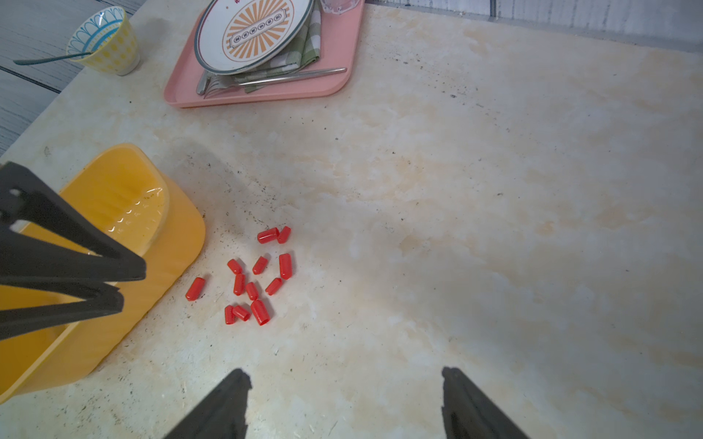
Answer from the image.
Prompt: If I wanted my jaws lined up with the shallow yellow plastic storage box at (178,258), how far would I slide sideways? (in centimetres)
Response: Left 17.4 cm.

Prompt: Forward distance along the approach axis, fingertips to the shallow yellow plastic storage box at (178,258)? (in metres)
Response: Approximately 0.149 m.

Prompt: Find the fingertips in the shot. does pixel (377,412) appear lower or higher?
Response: Lower.

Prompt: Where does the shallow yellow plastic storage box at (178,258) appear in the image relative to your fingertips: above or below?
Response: Above.

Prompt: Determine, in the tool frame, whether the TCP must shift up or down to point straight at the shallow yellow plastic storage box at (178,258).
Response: Down.

